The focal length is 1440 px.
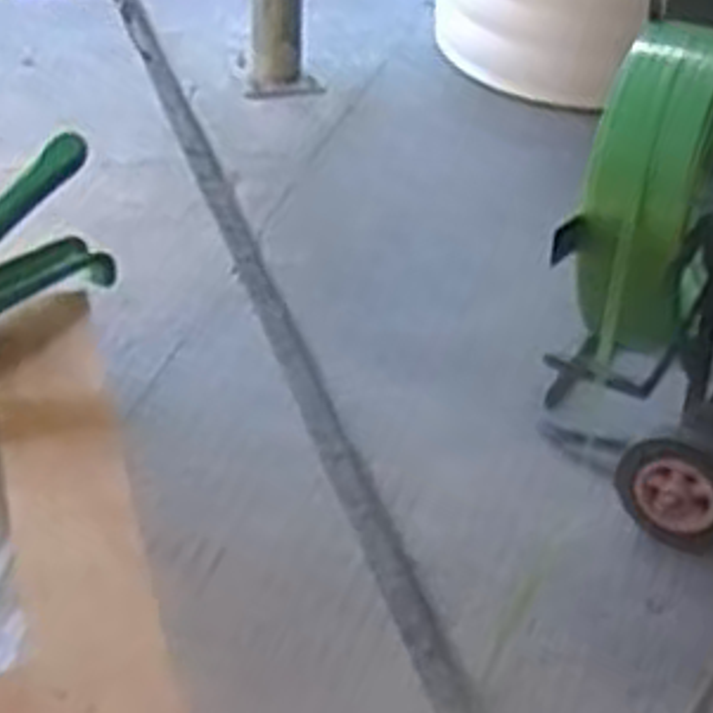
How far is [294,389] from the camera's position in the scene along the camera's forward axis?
247.1 centimetres

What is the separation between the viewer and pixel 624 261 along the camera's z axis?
77.72 inches

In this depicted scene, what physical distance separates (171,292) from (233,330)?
0.16 metres

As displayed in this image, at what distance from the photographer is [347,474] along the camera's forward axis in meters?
2.29

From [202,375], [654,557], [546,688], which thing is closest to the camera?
[546,688]

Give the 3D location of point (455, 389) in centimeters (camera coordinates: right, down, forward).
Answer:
(17.1, 5.7, 245.5)

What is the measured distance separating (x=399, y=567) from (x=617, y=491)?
35.2cm

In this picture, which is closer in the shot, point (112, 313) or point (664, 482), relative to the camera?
point (664, 482)

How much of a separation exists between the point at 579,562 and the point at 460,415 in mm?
388

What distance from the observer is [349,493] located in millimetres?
2243

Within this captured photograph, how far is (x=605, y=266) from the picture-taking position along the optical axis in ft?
6.52

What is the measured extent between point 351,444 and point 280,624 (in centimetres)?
46.0

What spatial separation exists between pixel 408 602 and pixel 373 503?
0.642 feet

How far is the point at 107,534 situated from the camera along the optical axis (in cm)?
92.7

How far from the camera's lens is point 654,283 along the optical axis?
1985mm

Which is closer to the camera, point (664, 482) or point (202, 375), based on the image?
point (664, 482)

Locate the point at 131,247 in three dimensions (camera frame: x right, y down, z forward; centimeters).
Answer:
(-42.7, -20.8, 276.9)

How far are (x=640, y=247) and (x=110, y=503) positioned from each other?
1.19m

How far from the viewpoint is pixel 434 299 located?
104.68 inches

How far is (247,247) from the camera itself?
9.162 feet

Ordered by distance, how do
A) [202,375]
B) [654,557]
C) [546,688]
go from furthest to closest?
1. [202,375]
2. [654,557]
3. [546,688]

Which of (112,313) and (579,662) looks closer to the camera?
(579,662)

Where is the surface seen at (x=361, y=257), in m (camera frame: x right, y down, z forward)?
(0.010, -0.193, 2.791)
